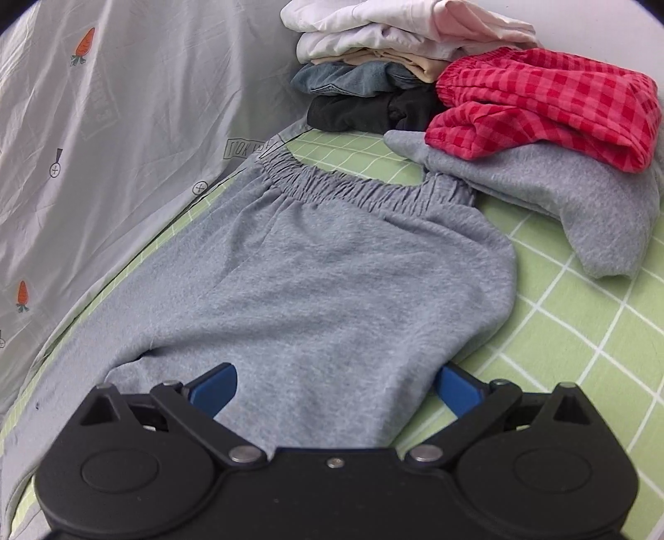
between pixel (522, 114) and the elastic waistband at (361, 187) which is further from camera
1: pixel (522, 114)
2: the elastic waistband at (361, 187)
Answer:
2
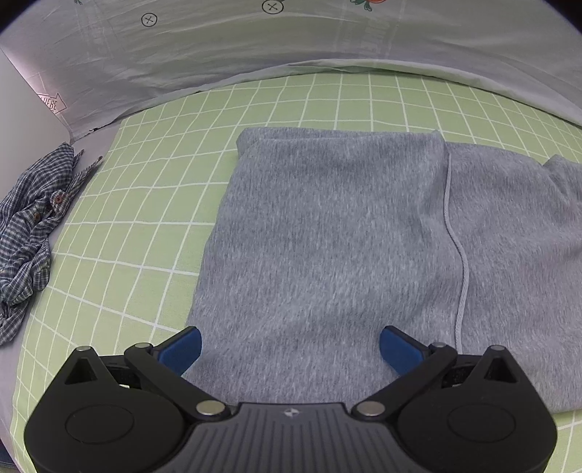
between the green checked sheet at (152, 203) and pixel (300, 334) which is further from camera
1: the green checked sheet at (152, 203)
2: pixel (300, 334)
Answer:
1
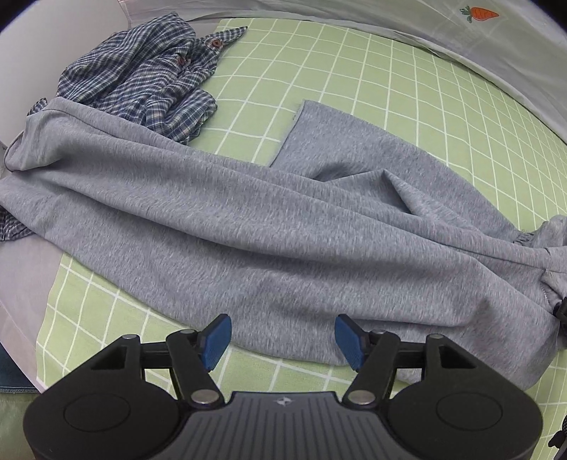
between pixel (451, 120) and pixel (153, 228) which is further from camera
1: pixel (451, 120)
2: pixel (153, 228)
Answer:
1
